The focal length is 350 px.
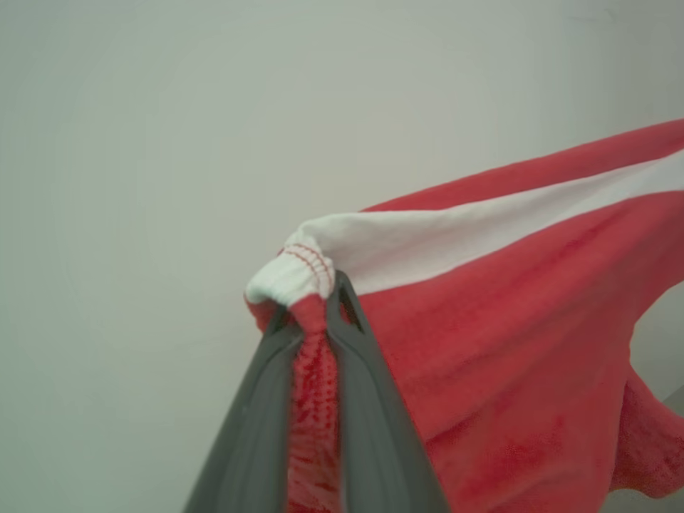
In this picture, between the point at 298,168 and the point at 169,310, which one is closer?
the point at 169,310

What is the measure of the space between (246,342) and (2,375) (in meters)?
0.163

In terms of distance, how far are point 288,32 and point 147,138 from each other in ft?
0.448

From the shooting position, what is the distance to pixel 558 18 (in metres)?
0.448

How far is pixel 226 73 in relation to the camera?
0.242m

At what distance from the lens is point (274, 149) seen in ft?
0.865

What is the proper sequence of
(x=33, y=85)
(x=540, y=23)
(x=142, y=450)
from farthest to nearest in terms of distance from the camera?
(x=540, y=23) → (x=142, y=450) → (x=33, y=85)

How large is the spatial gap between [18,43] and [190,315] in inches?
8.22

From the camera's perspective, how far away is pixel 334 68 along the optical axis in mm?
281

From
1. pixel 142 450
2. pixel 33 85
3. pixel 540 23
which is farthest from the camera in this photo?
pixel 540 23

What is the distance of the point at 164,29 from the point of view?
0.221m

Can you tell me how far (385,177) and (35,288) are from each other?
27.7cm

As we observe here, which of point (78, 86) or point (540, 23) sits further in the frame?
point (540, 23)

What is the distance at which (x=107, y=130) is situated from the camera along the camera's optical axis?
0.213 metres

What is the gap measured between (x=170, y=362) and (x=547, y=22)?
574 mm

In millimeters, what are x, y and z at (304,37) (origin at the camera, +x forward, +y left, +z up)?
(267, 30, 175)

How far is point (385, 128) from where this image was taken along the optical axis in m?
0.311

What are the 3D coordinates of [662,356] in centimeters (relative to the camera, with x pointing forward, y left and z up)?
(58.6, -51.6, -16.1)

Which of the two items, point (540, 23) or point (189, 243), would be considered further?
point (540, 23)

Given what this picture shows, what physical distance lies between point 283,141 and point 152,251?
128 mm

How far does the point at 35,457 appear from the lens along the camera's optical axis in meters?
0.217

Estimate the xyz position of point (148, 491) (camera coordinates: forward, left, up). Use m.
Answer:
(0.256, 0.150, -0.185)

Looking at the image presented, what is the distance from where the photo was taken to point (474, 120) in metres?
0.368
